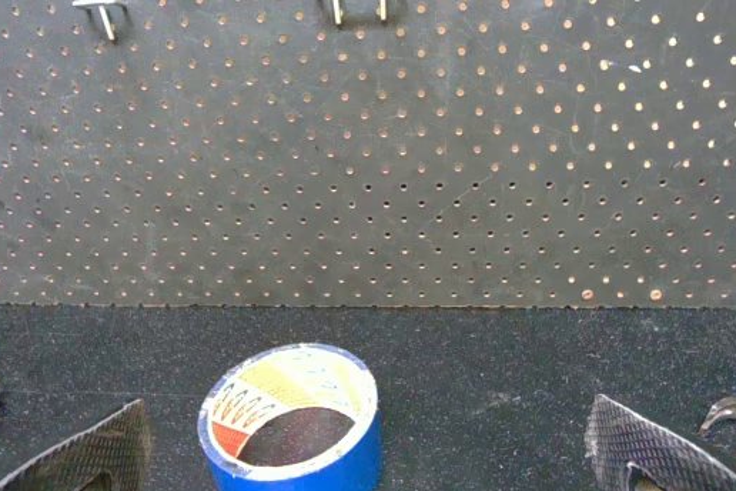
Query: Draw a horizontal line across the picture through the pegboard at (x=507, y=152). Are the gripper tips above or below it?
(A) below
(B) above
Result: (A) below
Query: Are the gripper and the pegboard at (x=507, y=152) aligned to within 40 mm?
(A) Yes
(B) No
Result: (B) No
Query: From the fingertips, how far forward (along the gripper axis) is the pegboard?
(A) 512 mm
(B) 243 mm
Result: (B) 243 mm
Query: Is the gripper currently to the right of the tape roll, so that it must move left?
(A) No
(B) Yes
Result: (B) Yes
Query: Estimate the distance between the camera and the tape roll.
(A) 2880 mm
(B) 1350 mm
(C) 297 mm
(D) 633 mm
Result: (C) 297 mm
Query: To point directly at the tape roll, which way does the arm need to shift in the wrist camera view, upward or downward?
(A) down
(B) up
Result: (A) down
